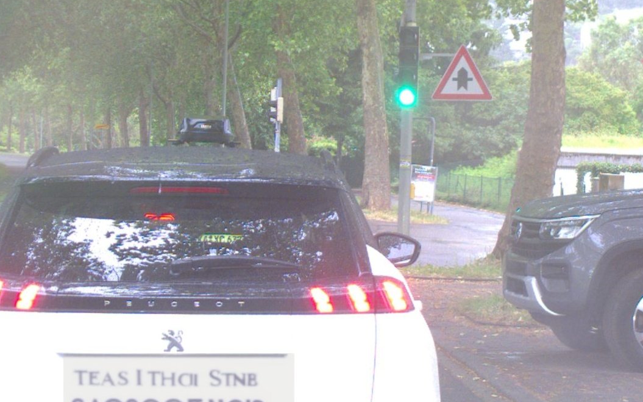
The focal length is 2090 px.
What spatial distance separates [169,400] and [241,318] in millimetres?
329

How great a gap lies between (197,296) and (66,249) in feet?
1.48

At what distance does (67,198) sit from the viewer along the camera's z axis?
653 centimetres

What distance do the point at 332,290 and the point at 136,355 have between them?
0.63 meters

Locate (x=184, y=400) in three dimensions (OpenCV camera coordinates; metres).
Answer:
(-0.42, 0.60, 6.35)

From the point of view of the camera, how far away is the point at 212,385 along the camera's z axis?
6.37m

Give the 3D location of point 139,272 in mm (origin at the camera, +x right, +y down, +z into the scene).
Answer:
(-555, 218, 6353)

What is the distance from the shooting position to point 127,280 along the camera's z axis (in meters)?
6.41

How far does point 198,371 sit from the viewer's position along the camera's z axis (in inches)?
249

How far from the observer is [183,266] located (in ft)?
20.9

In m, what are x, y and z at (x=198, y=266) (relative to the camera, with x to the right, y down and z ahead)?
(-0.38, 0.20, 6.37)

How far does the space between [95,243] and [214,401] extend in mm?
601

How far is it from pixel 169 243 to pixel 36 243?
0.42 metres

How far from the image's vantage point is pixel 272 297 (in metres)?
6.36

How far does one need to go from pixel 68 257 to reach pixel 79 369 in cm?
34

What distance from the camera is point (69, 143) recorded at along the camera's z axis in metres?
6.33

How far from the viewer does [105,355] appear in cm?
630

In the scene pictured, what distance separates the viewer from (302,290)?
6.39 m
